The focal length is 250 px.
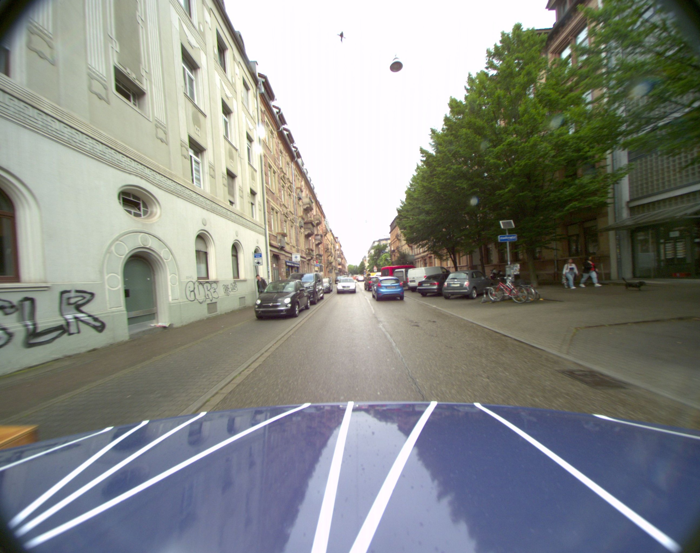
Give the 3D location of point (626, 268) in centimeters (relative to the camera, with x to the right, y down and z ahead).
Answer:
(1398, -54, 1251)

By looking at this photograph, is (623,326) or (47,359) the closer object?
(47,359)

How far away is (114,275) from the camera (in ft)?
21.0

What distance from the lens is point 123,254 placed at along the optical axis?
265 inches

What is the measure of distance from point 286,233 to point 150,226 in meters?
16.9

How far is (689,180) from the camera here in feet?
33.3

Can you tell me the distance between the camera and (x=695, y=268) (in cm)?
1247

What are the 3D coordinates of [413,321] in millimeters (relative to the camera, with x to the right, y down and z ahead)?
(2162, 1499, 8636)

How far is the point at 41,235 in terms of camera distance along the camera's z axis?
496 centimetres

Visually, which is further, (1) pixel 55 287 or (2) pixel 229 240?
(2) pixel 229 240

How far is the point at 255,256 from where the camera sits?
16.7 m

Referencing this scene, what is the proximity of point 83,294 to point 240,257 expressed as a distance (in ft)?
27.7

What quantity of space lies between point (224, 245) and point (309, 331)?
729cm

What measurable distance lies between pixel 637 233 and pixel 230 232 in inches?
802

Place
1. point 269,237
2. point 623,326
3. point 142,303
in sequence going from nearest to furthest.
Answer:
point 623,326, point 142,303, point 269,237

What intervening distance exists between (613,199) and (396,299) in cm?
1237

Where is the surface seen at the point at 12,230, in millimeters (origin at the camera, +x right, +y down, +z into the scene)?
(-6503, -933, 4710)

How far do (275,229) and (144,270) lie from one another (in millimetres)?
12798

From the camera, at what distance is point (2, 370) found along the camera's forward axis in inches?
166

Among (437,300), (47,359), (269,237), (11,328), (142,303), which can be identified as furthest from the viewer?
(269,237)

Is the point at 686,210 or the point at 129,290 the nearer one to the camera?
the point at 129,290

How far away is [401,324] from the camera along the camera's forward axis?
328 inches

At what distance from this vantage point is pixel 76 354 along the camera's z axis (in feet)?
17.6
